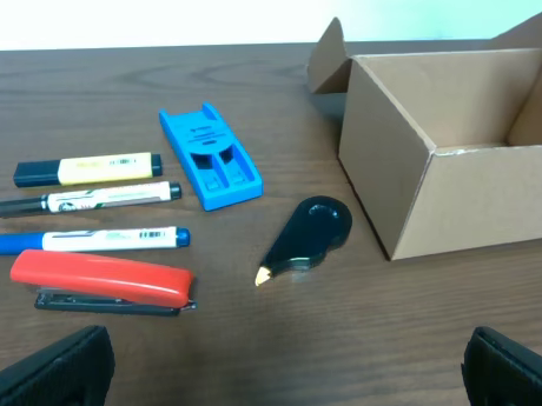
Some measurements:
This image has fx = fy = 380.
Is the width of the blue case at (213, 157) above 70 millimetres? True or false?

False.

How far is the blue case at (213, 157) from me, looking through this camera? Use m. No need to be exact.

0.33

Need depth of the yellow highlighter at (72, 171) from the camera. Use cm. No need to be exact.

32

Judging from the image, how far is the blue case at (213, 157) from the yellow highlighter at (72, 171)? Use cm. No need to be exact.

12

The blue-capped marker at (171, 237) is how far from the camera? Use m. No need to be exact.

0.28

